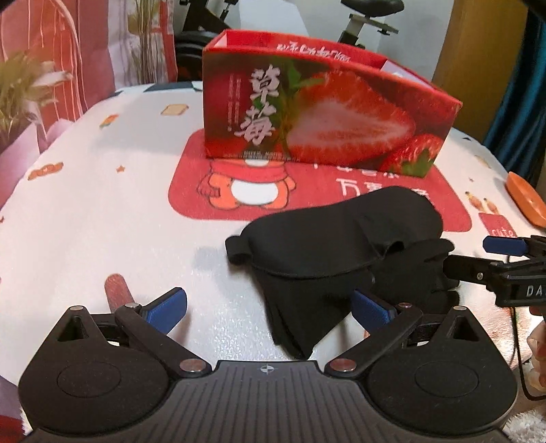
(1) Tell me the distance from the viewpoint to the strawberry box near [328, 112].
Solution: Around 25 cm
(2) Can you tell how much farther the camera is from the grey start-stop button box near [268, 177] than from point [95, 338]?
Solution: Not visible
